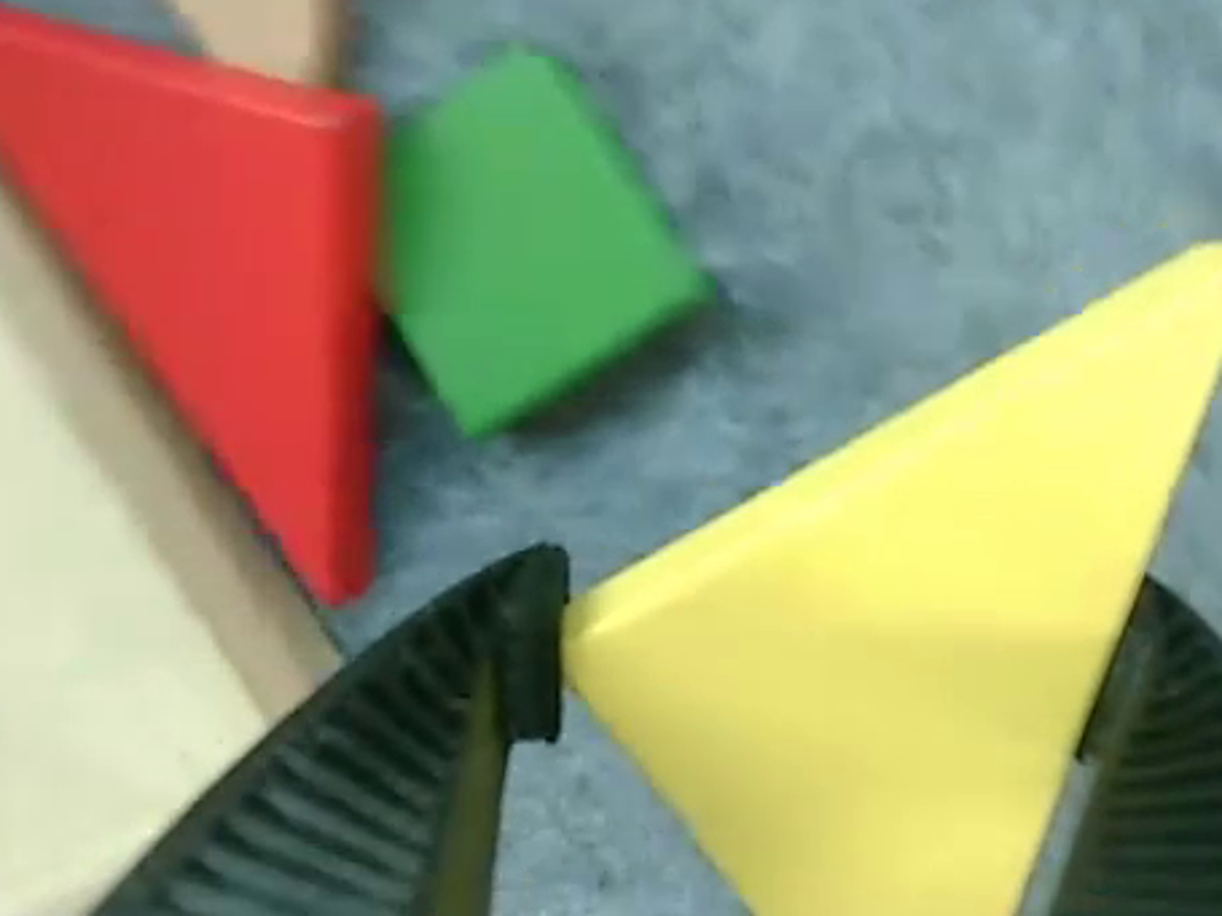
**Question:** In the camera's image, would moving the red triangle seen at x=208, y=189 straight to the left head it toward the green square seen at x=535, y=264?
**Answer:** No.

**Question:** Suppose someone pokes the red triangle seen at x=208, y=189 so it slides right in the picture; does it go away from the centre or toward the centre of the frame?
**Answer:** Toward the centre.

